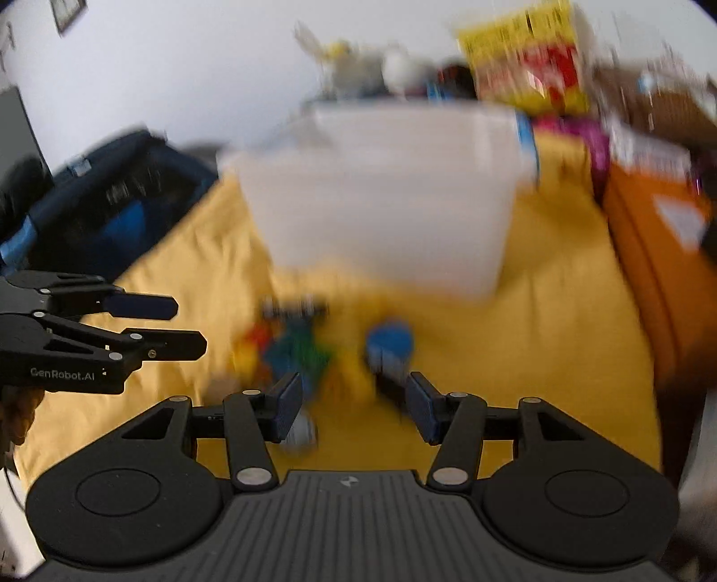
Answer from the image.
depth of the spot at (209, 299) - 0.348 meters.
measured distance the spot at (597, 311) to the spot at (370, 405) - 0.224 meters.
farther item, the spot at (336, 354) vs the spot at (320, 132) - The spot at (320, 132).
